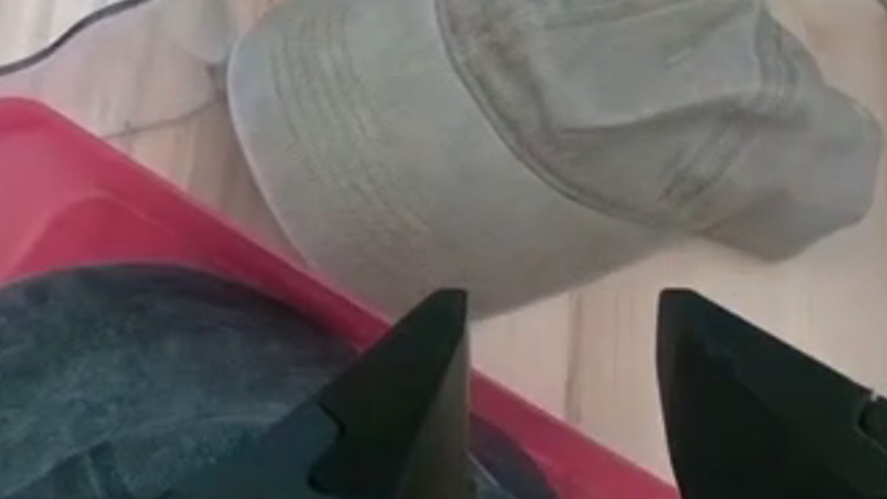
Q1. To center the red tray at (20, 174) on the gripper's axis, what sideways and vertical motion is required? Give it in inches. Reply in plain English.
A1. The sideways and vertical offset from the gripper's axis to the red tray at (20, 174) is 6.8 inches left and 1.8 inches down.

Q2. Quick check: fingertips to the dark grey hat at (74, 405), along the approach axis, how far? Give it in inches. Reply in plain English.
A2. Along where the gripper points, the separation between its tips and the dark grey hat at (74, 405) is 4.5 inches.

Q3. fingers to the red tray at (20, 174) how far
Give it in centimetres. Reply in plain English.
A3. The gap between the jaw tips and the red tray at (20, 174) is about 26.1 centimetres.

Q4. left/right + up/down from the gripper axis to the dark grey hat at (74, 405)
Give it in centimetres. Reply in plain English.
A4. Aligning the claw with the dark grey hat at (74, 405) in the tool frame takes 12.8 centimetres left and 8.8 centimetres down.

